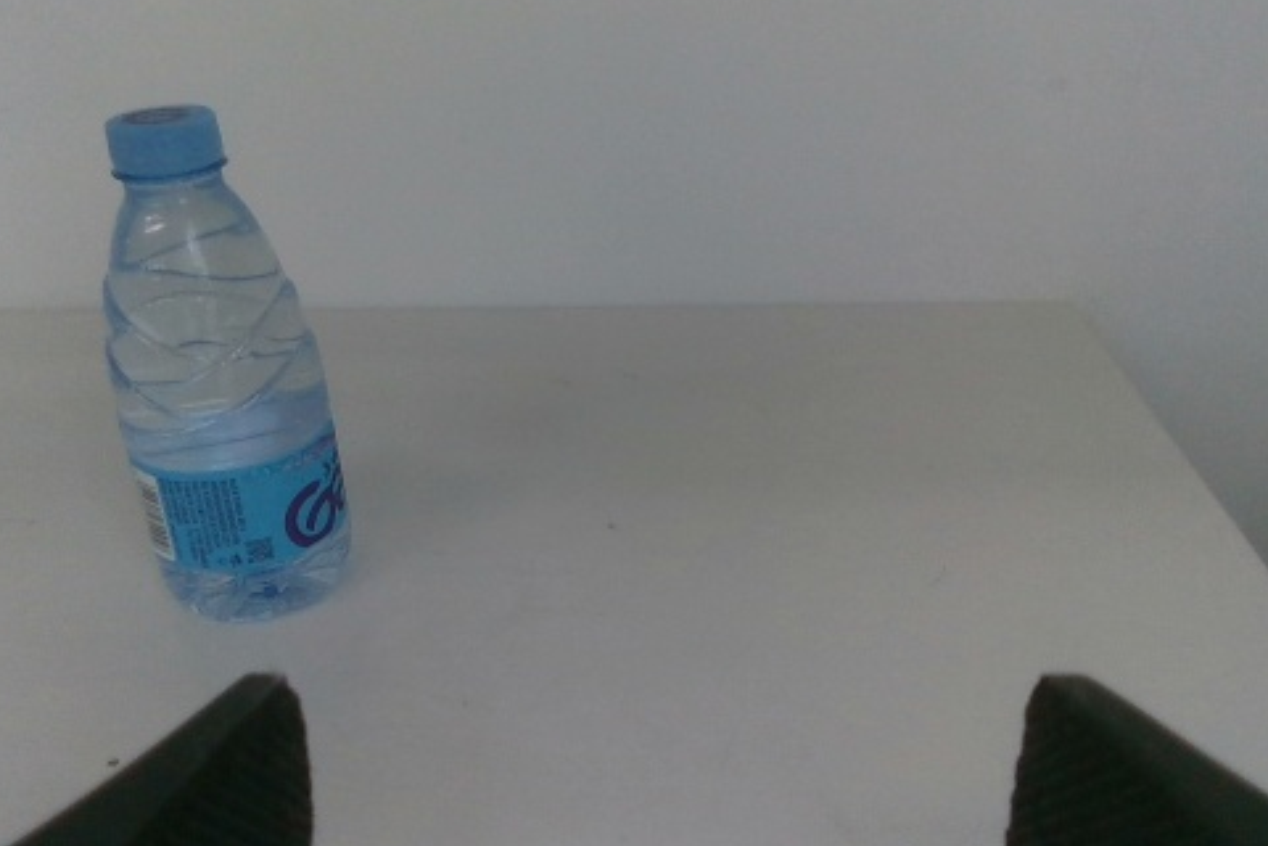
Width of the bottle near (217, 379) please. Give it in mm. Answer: 61mm
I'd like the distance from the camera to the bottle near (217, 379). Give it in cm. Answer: 36.4cm
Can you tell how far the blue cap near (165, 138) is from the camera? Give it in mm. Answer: 337mm
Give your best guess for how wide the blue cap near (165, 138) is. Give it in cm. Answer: 3.0cm
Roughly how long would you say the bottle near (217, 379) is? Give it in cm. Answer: 16.6cm
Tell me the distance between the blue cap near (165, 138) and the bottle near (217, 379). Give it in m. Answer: 0.072m
